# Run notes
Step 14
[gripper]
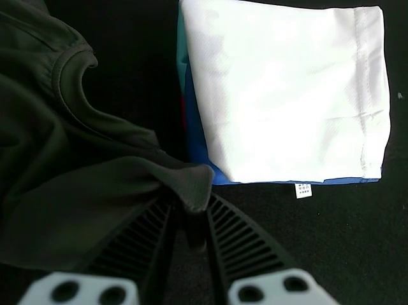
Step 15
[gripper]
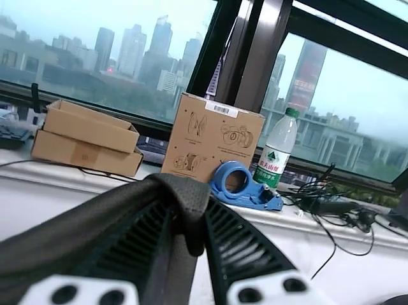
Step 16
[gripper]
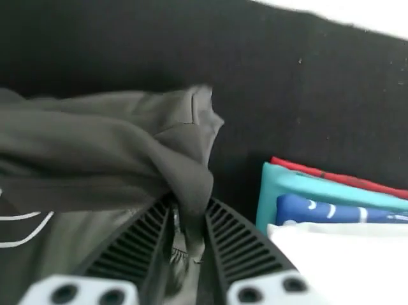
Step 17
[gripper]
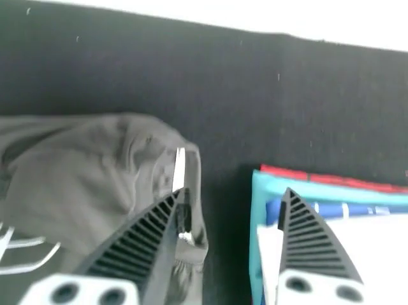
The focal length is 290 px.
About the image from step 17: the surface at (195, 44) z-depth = 12.3 inches
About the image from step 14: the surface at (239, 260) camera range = 3.5 inches
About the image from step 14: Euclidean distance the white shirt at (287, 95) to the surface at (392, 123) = 7.5 inches
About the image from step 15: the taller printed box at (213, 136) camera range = 24.3 inches
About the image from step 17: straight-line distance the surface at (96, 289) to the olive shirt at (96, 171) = 7.7 inches
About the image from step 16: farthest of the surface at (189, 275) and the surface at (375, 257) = The surface at (189, 275)
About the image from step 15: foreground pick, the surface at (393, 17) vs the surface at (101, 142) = The surface at (101, 142)
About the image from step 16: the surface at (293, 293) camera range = 3.0 inches
